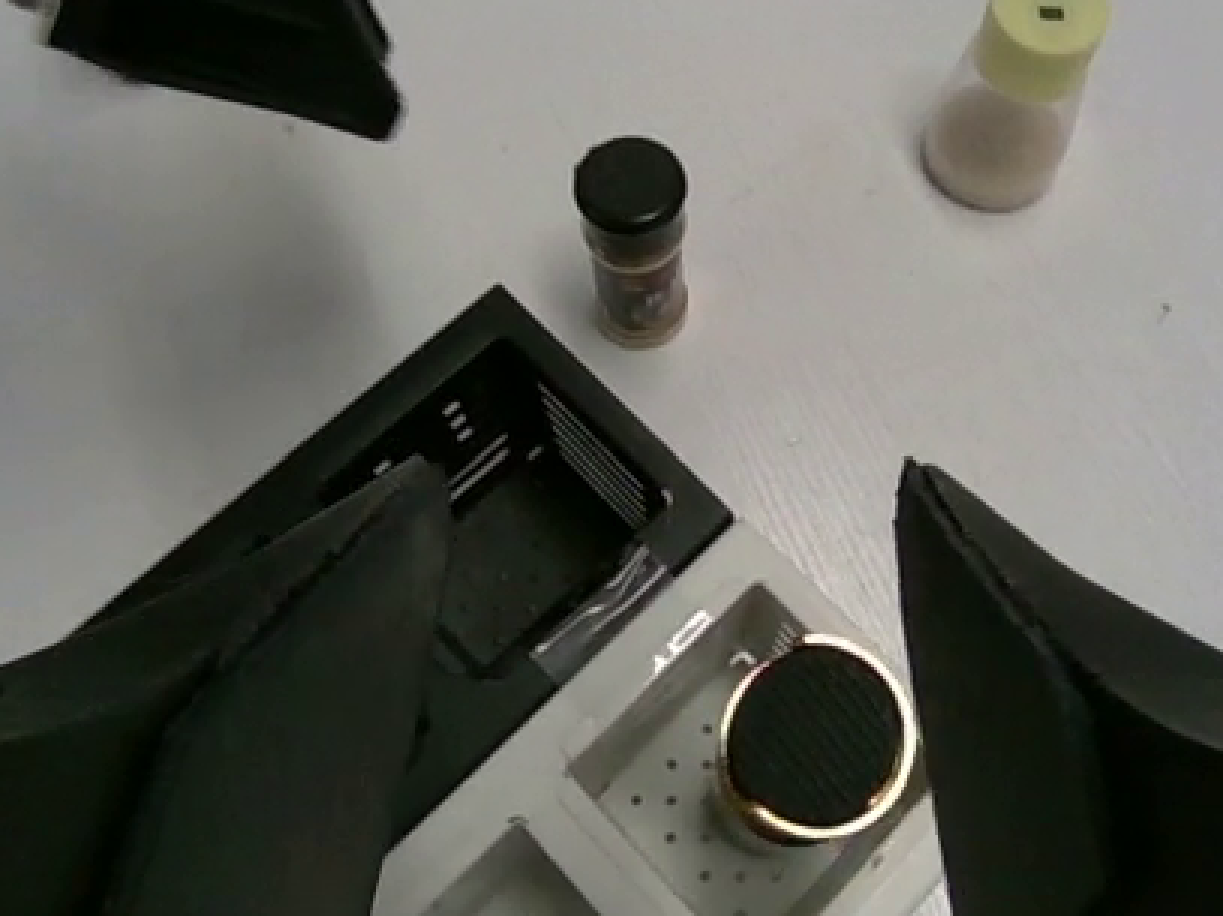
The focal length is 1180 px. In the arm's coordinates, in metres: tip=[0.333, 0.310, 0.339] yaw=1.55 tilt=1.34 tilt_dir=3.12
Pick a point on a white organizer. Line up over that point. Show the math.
White organizer: at (557, 914)
Where the gripper would land: (667, 775)
Offset right in the picture ≈ -0.036 m
Offset up in the picture ≈ -0.046 m
Picture right, in the arm's axes = (cos(yaw), sin(yaw)) = (cos(1.55), sin(1.55)) = (0.021, 1.000)
Picture up, in the arm's axes = (-sin(yaw), cos(yaw)) = (-1.000, 0.021)
Move = offset right × picture right + offset up × picture up = -0.036 × (0.021, 1.000) + (-0.046) × (-1.000, 0.021) = (0.045, -0.037) m
Goal = tip + move = (0.333, 0.310) + (0.045, -0.037) = (0.378, 0.273) m
Length of the move = √(0.045² + (-0.037)²) = 0.058 m
Lined up before moving (within 0.02 m)? 0.058 ≥ 0.02, so no
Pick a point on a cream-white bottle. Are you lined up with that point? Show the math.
Cream-white bottle: at (999, 133)
Where the gripper would land: (667, 775)
Offset right in the picture ≈ 0.131 m
Offset up in the picture ≈ 0.254 m
Picture right, in the arm's axes = (cos(yaw), sin(yaw)) = (cos(1.55), sin(1.55)) = (0.021, 1.000)
Picture up, in the arm's axes = (-sin(yaw), cos(yaw)) = (-1.000, 0.021)
Move = offset right × picture right + offset up × picture up = 0.131 × (0.021, 1.000) + 0.254 × (-1.000, 0.021) = (-0.251, 0.136) m
Goal = tip + move = (0.333, 0.310) + (-0.251, 0.136) = (0.082, 0.446) m
Length of the move = √((-0.251)² + 0.136²) = 0.285 m
Lined up (within 0.02 m)? 0.285 ≥ 0.02, so no
